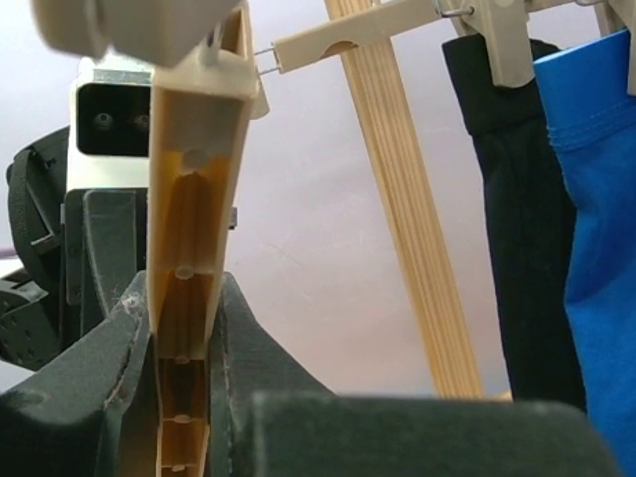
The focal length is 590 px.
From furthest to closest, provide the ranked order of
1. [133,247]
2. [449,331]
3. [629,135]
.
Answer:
[449,331] → [133,247] → [629,135]

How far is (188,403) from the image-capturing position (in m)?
0.107

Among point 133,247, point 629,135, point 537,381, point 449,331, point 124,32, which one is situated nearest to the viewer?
point 124,32

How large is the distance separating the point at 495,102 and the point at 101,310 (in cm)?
17.4

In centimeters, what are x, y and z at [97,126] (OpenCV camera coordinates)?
(-9.6, -4.9, 24.5)

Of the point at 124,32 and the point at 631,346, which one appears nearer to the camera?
the point at 124,32

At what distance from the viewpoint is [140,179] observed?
258 mm

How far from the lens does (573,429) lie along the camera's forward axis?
0.036 metres

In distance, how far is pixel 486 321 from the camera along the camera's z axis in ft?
2.700

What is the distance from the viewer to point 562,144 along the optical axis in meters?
0.206

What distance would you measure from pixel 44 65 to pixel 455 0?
58.8 cm

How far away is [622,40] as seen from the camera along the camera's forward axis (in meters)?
0.199

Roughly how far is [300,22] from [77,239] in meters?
0.524

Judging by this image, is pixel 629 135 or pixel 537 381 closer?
pixel 629 135

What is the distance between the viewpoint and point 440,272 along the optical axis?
2.019 ft

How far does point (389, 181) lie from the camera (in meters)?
0.574

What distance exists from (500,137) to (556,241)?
1.77 inches

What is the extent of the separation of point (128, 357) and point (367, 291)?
0.716m

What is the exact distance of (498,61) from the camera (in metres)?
0.239

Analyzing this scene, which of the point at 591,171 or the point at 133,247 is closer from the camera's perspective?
the point at 591,171

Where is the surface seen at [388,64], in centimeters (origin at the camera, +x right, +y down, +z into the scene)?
(6.1, -15.7, 54.2)

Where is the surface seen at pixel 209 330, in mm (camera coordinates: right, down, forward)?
(-19, 16, 101)

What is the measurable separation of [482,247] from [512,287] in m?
0.560
